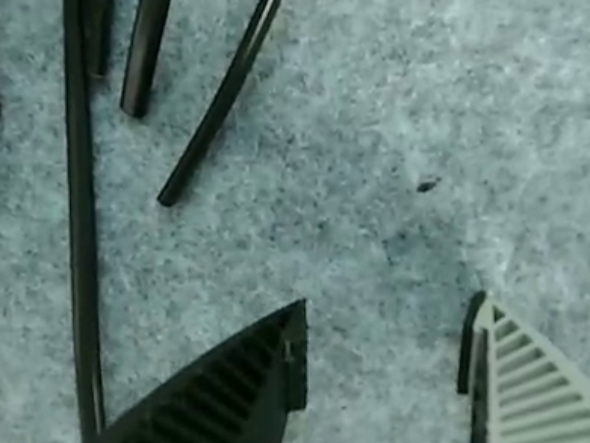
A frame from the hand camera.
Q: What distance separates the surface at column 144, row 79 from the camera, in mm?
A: 123 mm.
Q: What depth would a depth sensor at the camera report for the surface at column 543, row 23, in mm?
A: 112 mm.
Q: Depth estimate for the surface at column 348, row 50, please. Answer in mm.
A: 119 mm.
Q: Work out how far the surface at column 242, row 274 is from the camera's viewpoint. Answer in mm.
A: 129 mm.
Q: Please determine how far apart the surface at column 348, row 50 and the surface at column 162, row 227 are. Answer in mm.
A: 48 mm.
